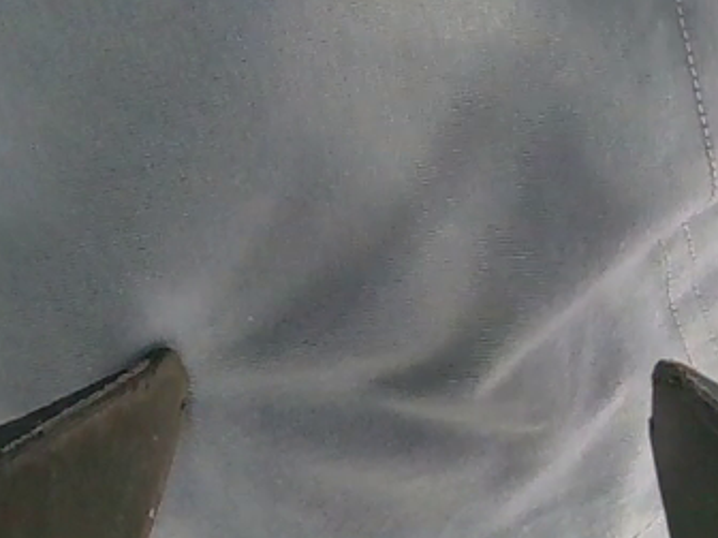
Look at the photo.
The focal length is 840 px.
The distance between the lens and pixel (221, 26) is thirteen centimetres.
In this image, the depth of pixel (424, 509) is roughly eighteen centimetres.
Between pixel (531, 507) and pixel (5, 524), the one that lies farther from the camera is pixel (531, 507).
Between pixel (413, 314) and pixel (605, 502), the one that comes first in depth is pixel (413, 314).
Pixel (605, 502) and pixel (531, 507) sit about two centimetres from each other.
